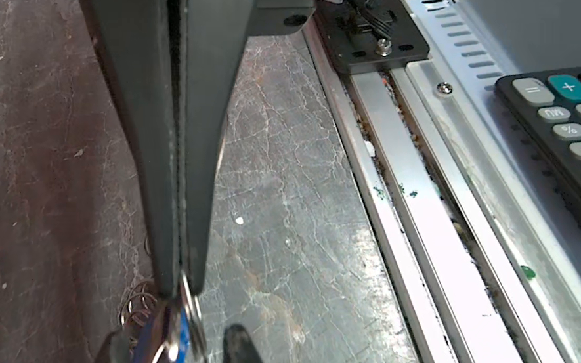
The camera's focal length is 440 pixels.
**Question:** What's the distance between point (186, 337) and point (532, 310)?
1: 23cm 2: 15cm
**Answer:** 1

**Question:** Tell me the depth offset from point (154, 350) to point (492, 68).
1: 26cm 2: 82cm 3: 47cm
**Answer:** 1

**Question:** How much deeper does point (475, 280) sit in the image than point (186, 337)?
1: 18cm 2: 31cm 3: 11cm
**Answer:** 1

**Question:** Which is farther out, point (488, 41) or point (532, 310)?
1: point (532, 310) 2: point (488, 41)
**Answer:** 2

